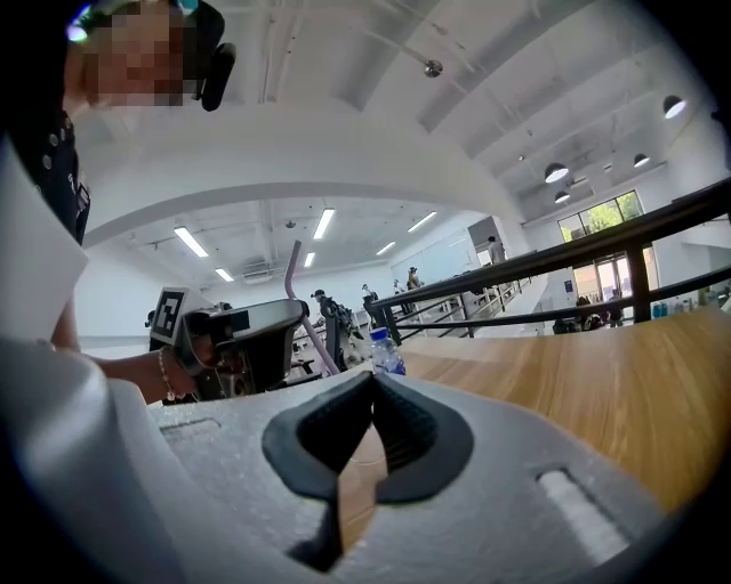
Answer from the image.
**Does the point at (454,342) sit beyond the 1ft mark from the camera?**
yes

**How far away does the point at (394,148) sit from the point where this was shot? [feet] Use a full sentence.**
The camera is separated from the point at (394,148) by 6.5ft.

**Find the distance between the point at (482,191) and the camera. [feet] Use a full sentence.**
Looking through the camera, the point at (482,191) is about 10.3ft away.

**Do you think the point at (460,163) or the point at (213,282) is closer to the camera? Use a full sentence.**
Looking at the point at (460,163) and the point at (213,282), what sits nearer the lens is the point at (460,163).

**Which lies at a shorter distance from the camera: the point at (227,299) or the point at (433,132)? Use a full sentence.**
In the depth comparison of the point at (227,299) and the point at (433,132), the closer one is the point at (433,132).

**Now find how far the point at (460,163) is from the point at (433,132). [feet] Use a full sentence.**
The point at (433,132) and the point at (460,163) are 2.8ft apart.

